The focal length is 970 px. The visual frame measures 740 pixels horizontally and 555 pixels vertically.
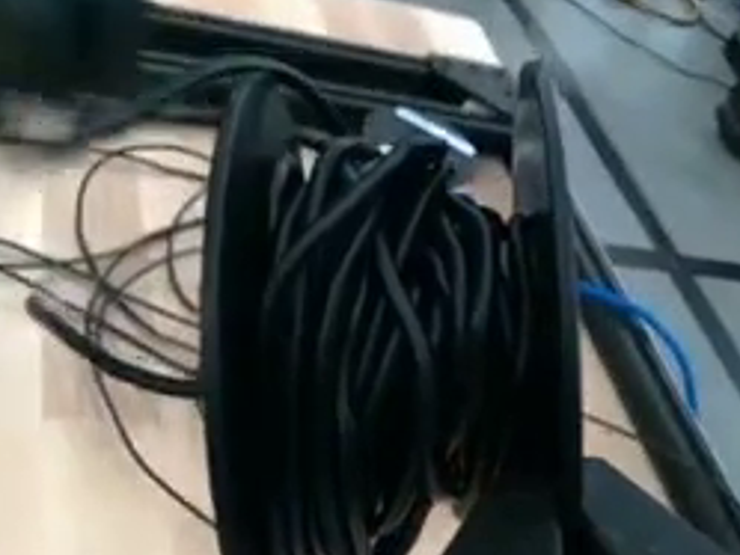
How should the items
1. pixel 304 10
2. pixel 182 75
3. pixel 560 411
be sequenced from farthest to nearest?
pixel 304 10 → pixel 182 75 → pixel 560 411

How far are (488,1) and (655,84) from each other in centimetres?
55.0

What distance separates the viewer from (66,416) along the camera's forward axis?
37.0 cm

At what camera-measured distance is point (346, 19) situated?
67.8cm

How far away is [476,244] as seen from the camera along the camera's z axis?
0.11m

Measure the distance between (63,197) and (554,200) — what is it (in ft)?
1.28

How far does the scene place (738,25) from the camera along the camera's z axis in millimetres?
3171

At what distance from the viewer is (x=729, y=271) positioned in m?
2.16

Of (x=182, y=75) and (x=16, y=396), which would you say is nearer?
(x=16, y=396)

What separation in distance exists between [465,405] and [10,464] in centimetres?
28.1

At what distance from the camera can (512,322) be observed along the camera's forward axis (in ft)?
0.36

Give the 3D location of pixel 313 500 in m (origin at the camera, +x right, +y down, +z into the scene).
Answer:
(-0.006, 0.026, 0.112)

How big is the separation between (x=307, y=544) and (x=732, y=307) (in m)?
2.10

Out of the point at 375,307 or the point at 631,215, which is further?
the point at 631,215

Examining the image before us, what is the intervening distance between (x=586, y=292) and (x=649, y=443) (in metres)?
0.09

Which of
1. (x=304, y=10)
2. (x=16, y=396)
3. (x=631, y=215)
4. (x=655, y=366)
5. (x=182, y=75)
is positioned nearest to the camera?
(x=16, y=396)

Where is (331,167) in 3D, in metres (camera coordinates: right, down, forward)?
(-0.004, -0.013, 0.114)

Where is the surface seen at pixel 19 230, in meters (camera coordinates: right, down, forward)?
(-0.151, -0.020, 0.436)

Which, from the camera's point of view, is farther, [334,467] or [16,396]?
[16,396]

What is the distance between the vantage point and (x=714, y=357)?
1.89 m

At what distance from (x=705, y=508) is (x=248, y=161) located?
1.197 feet

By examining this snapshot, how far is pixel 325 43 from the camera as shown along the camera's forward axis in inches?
23.93

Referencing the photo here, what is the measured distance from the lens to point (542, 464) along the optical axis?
99mm
